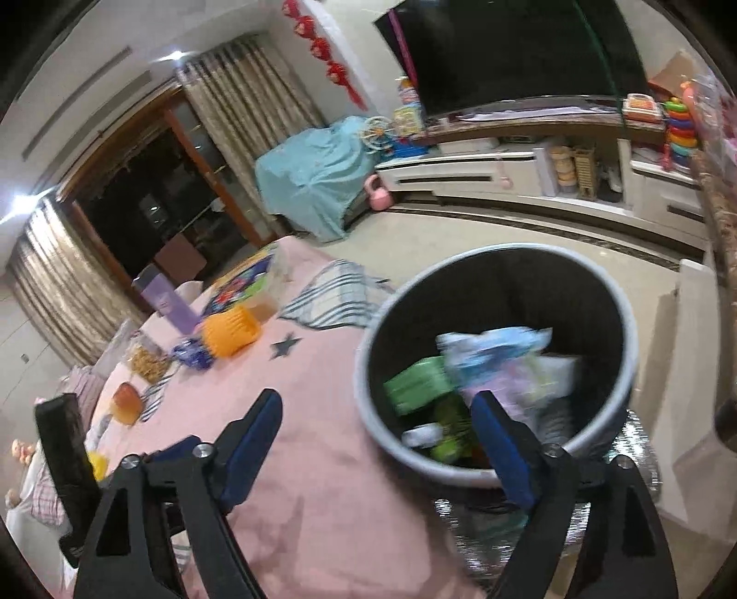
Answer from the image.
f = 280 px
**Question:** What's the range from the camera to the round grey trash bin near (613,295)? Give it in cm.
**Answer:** 14.1

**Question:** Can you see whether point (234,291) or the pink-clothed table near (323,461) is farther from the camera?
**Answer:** point (234,291)

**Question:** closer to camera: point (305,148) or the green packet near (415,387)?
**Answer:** green packet near (415,387)

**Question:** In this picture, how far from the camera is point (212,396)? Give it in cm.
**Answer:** 34.1

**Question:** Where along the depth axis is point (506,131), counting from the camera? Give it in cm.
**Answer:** 90.1

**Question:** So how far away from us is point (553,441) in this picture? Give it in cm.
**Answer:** 17.5

